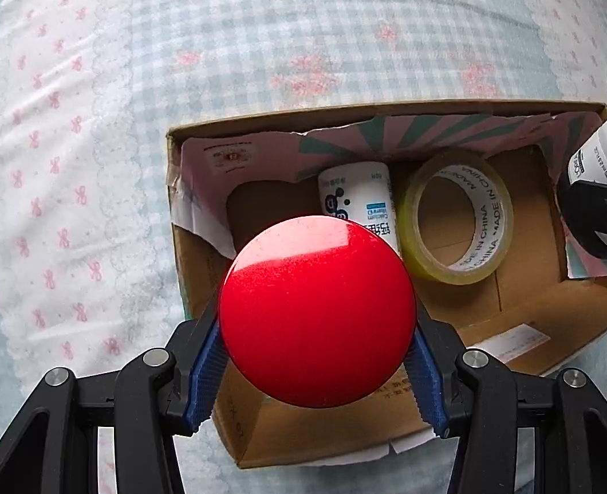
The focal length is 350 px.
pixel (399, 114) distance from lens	17.4 centimetres
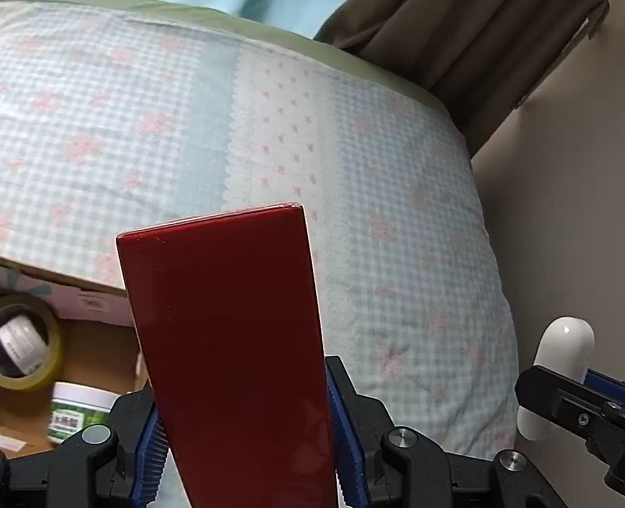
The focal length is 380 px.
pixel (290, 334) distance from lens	8.3 centimetres
